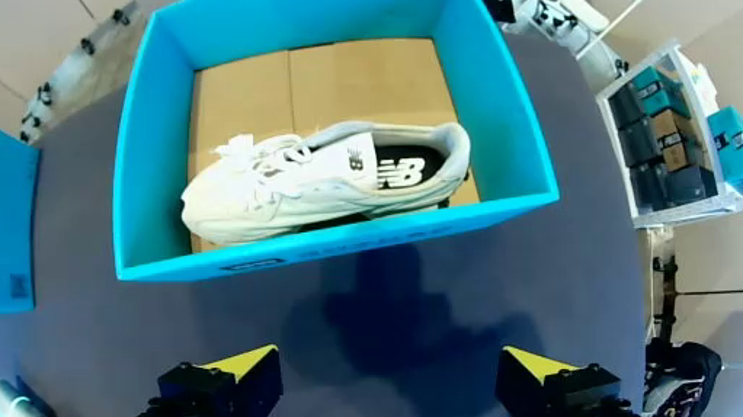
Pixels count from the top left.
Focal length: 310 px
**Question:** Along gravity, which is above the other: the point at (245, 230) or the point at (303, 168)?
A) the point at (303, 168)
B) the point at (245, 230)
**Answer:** A)

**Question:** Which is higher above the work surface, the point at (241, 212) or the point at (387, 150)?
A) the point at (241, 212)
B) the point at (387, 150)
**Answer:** A)

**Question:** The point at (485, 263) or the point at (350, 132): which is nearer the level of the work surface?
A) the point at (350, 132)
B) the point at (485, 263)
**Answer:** B)

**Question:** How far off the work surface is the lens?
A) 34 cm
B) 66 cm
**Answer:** A)

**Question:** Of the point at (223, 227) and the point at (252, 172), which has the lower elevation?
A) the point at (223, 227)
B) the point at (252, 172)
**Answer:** A)

